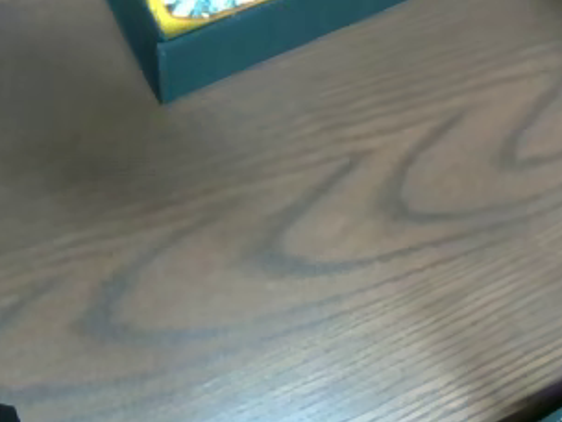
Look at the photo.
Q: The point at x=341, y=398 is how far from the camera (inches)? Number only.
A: 14.9
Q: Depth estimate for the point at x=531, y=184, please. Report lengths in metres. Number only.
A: 0.435
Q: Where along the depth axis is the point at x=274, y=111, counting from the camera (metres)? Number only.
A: 0.417
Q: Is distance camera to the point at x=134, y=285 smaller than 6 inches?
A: nope
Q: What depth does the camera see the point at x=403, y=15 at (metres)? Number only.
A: 0.450
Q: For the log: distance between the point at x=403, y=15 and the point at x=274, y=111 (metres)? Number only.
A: 0.128
